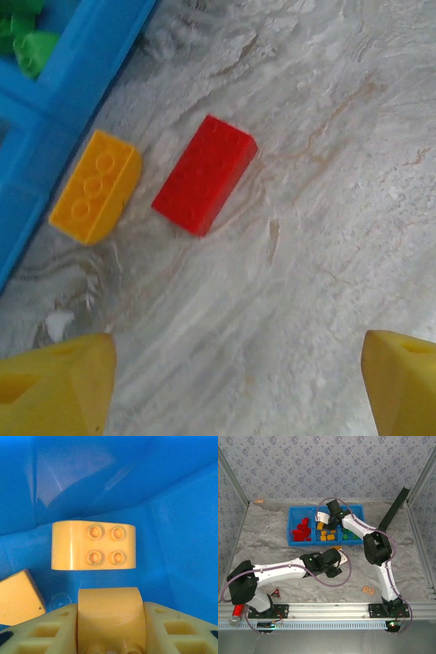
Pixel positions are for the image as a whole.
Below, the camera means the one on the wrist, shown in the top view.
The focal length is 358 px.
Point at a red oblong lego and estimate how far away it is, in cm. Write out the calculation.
Position in the image: (205, 174)
Edge pixels: (175, 224), (236, 127)
Size in the image = √((236 − 175)² + (224 − 127)²) = 115 px
Physical size ≈ 6.3 cm
Depth = focal length × physical size / size in the image = 358 × 6.3 / 115 = 19.6 cm
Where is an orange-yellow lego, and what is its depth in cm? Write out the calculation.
Position in the image: (96, 186)
Edge pixels: (73, 237), (124, 142)
Size in the image = √((124 − 73)² + (237 − 142)²) = 108 px
Physical size ≈ 6.4 cm
Depth = focal length × physical size / size in the image = 358 × 6.4 / 108 = 21.2 cm
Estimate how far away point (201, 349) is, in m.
0.203
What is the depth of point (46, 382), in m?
0.066
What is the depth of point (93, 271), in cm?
22.8
